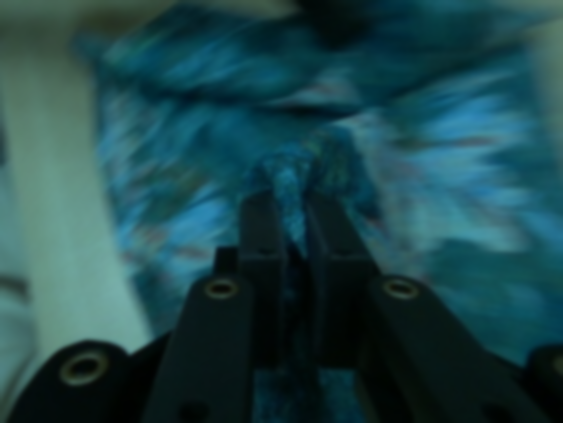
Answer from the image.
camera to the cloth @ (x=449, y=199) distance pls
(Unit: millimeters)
about 164 mm
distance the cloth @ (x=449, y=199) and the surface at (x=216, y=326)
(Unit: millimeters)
about 129 mm
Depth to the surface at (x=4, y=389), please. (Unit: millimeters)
about 248 mm
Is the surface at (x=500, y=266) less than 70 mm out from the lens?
nope
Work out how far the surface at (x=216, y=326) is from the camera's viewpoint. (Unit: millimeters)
about 62 mm
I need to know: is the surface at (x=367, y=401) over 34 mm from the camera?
yep
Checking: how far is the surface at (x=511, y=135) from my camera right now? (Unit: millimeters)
about 174 mm
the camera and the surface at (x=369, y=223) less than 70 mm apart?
nope
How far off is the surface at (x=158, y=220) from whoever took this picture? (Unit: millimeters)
about 172 mm
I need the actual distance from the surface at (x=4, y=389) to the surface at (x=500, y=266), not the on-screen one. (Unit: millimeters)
about 290 mm
